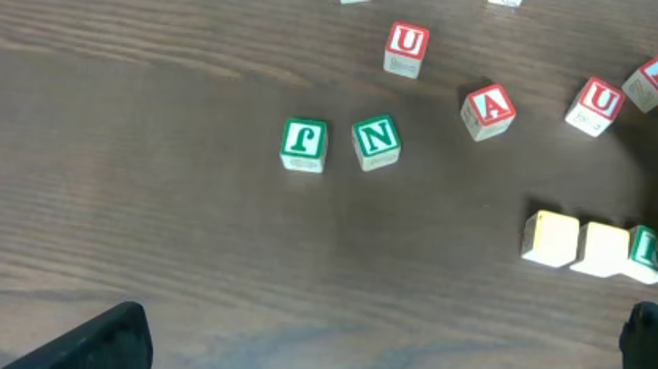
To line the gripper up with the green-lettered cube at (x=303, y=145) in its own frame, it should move 5.6 cm to the left and 8.8 cm down.
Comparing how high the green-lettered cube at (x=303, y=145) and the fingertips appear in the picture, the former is higher.
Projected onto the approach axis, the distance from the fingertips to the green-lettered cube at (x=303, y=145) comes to 26.5 cm.
